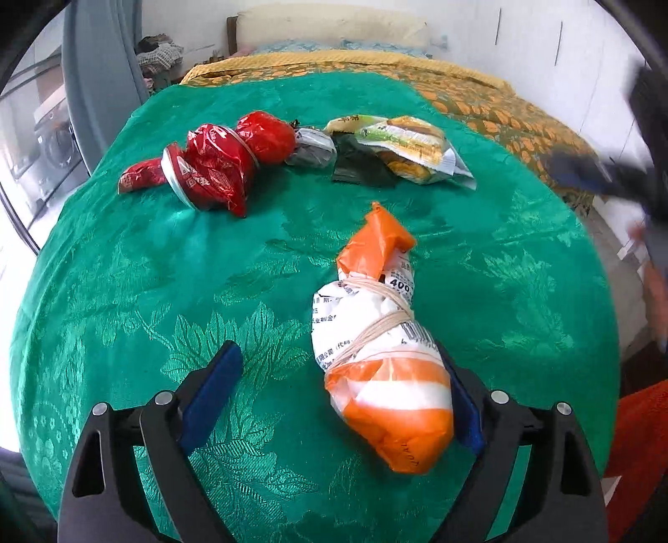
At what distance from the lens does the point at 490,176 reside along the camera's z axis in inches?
9.20

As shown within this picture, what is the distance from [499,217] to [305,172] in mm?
178

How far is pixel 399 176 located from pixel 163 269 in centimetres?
20.1

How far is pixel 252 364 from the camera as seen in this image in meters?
0.111

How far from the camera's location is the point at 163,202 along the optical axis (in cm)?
19.1

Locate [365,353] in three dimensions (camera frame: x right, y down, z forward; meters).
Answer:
(0.010, 0.024, 0.081)

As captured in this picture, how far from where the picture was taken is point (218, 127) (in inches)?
5.90

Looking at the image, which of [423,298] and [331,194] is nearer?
[423,298]

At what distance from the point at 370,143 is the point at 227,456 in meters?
0.225

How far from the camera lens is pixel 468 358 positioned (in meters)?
0.113

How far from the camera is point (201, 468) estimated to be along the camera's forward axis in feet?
0.257

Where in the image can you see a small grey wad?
(311,148)

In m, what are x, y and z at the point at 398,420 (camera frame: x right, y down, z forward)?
(0.019, 0.042, 0.067)

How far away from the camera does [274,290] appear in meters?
0.136

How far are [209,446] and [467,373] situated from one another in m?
0.111

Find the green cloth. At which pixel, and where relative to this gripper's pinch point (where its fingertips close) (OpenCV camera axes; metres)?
(167, 267), offset (-0.110, -0.043, 0.015)

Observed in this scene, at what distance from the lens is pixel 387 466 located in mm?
84

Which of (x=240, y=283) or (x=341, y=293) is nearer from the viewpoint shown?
(x=341, y=293)

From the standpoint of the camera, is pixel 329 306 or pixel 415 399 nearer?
pixel 415 399
